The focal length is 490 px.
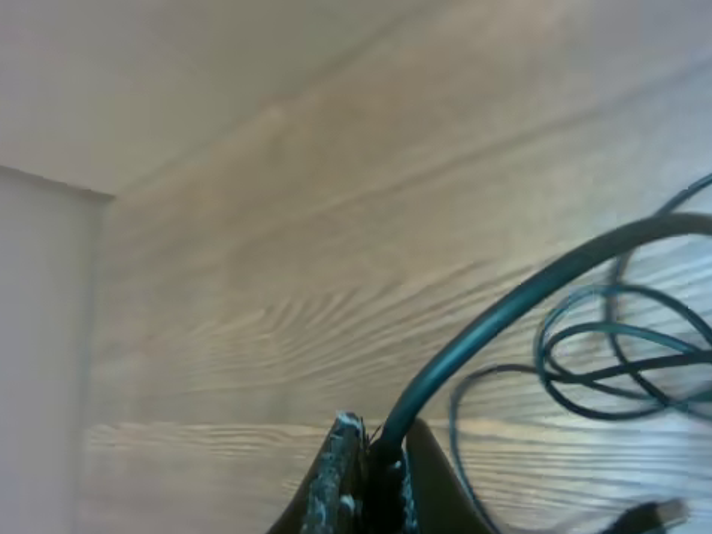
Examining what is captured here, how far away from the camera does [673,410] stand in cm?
27.2

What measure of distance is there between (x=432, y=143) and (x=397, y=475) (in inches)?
15.04

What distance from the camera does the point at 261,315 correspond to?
1.806 feet

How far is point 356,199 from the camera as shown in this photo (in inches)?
18.83

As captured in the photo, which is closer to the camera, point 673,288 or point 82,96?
point 673,288

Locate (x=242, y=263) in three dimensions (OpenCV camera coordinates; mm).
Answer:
(-133, -5, 592)

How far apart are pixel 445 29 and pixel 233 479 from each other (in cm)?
51.0

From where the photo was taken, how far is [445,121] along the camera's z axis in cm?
41.8

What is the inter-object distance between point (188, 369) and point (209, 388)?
0.055 m

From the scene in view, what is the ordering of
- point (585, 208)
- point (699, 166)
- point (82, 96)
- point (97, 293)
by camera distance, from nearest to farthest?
point (699, 166)
point (585, 208)
point (82, 96)
point (97, 293)

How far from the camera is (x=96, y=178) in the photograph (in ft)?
2.663

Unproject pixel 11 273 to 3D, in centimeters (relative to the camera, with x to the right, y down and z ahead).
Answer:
(-54.3, 1.1, 81.1)

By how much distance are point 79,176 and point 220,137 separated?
29.1 cm

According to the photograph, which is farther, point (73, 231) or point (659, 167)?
point (73, 231)

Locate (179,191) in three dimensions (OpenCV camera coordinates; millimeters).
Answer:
(-252, -109, 721)

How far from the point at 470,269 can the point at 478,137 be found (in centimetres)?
11.0

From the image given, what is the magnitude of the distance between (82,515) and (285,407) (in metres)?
0.504

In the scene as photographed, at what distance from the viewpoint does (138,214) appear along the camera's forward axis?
80.6 cm

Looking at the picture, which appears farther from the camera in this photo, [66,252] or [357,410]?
[66,252]

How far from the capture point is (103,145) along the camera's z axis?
0.711 m

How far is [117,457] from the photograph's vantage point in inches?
28.74

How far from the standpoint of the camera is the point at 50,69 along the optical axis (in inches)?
21.60

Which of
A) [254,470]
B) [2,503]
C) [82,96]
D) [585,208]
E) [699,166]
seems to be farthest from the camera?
[2,503]
